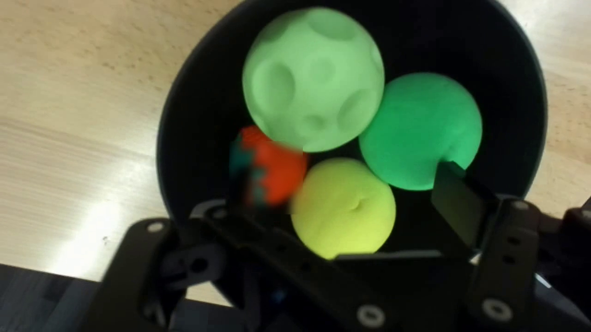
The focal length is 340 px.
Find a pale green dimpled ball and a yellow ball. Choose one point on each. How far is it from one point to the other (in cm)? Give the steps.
Pale green dimpled ball: at (314, 78), depth ≈ 13.8 cm
Yellow ball: at (344, 208), depth ≈ 17.9 cm
Offset in the image plane ≈ 6.1 cm
Depth offset = 17.9 - 13.8 = 4.1 cm
Total distance = √(offset in the image plane² + depth offset²) = √(6.1² + 4.1²) = 7.3 cm
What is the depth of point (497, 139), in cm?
19.0
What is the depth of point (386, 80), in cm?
19.0
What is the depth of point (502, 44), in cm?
16.3
